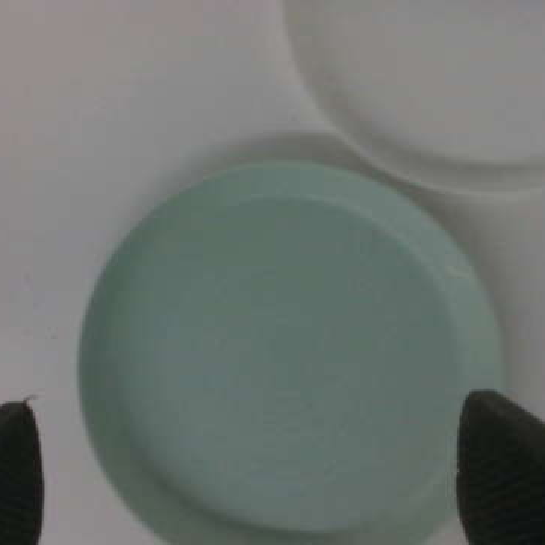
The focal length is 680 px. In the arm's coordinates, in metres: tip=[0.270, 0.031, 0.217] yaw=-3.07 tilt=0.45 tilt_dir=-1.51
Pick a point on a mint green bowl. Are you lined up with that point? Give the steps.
Mint green bowl: pixel (291, 353)
Where the gripper would land: (238, 377)
Offset right in the image ≈ 0.025 m
Offset up in the image ≈ 0.011 m
Image right, in the arm's axes = (cos(yaw), sin(yaw)) = (cos(-3.07), sin(-3.07)) = (-0.997, -0.072)
Image up, in the arm's axes = (-sin(yaw), cos(yaw)) = (0.072, -0.997)
Move = offset right × image right + offset up × image up = 0.025 × (-0.997, -0.072) + 0.011 × (0.072, -0.997) = (-0.024, -0.013) m
Target = tip + move = (0.270, 0.031) + (-0.024, -0.013) = (0.246, 0.018) m
Length of the move = √((-0.024)² + (-0.013)²) = 0.027 m
Lined up (within 0.02 m)? 0.027 ≥ 0.02, so no
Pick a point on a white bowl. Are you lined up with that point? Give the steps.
White bowl: pixel (494, 84)
Where the gripper would land: (238, 377)
Offset right in the image ≈ 0.125 m
Offset up in the image ≈ 0.135 m
Image right, in the arm's axes = (cos(yaw), sin(yaw)) = (cos(-3.07), sin(-3.07)) = (-0.997, -0.072)
Image up, in the arm's axes = (-sin(yaw), cos(yaw)) = (0.072, -0.997)
Move = offset right × image right + offset up × image up = 0.125 × (-0.997, -0.072) + 0.135 × (0.072, -0.997) = (-0.115, -0.144) m
Target = tip + move = (0.270, 0.031) + (-0.115, -0.144) = (0.155, -0.113) m
Length of the move = √((-0.115)² + (-0.144)²) = 0.184 m
Lined up (within 0.02 m)? 0.184 ≥ 0.02, so no
